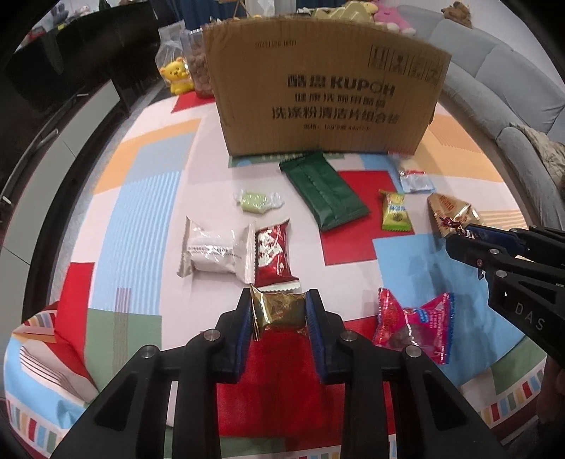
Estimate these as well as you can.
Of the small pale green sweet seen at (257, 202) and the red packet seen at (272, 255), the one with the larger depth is the small pale green sweet.
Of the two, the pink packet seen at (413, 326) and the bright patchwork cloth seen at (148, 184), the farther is the bright patchwork cloth.
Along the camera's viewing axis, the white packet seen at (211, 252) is 15.9 centimeters out.
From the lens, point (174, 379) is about 6.0 centimeters away.
